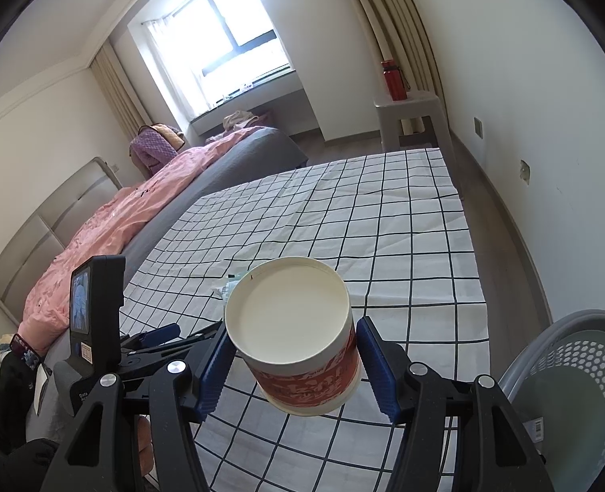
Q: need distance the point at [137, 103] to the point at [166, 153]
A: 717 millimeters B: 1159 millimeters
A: B: 1159 millimeters
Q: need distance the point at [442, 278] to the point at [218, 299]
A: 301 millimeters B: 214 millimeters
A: A: 301 millimeters
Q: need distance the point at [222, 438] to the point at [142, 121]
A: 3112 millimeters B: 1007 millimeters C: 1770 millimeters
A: A: 3112 millimeters
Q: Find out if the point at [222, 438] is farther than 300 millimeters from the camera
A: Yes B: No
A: B: No
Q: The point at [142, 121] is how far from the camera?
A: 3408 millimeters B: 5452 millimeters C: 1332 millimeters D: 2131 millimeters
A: D: 2131 millimeters
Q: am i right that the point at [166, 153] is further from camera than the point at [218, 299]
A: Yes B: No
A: A: Yes
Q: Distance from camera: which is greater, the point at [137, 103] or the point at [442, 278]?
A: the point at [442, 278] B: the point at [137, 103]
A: B: the point at [137, 103]
